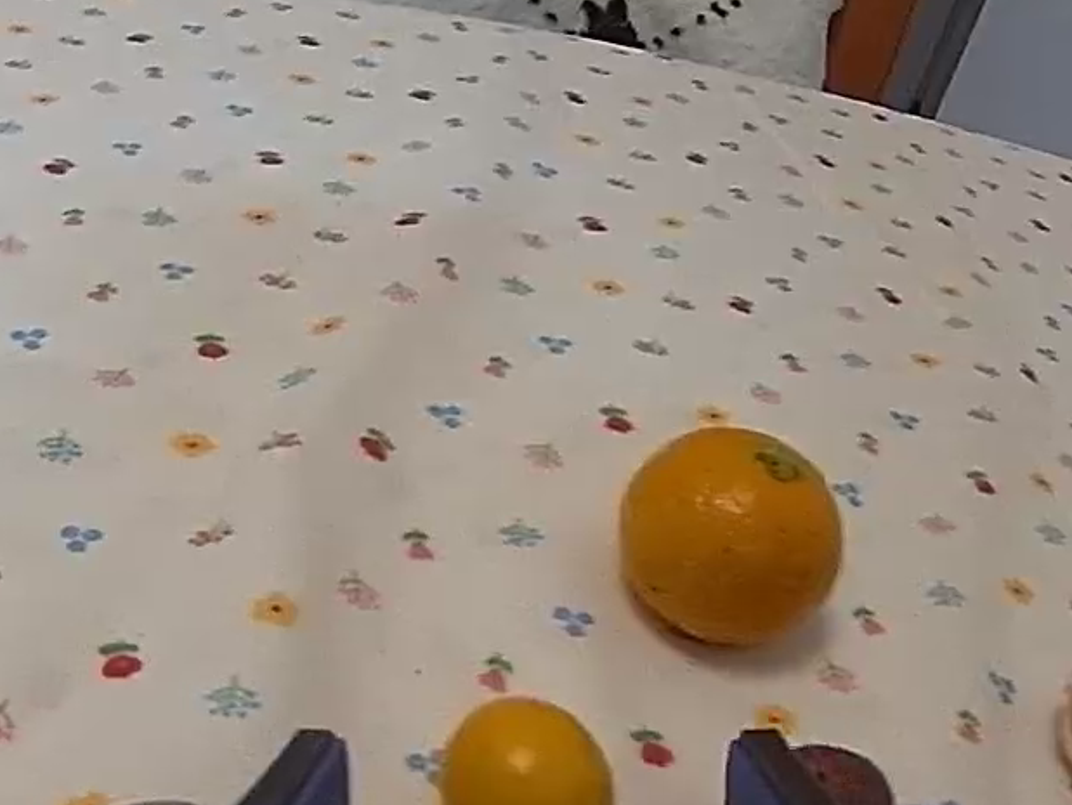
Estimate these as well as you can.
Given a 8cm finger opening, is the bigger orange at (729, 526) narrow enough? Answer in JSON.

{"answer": true}

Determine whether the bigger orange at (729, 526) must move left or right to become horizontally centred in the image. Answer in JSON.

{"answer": "left"}

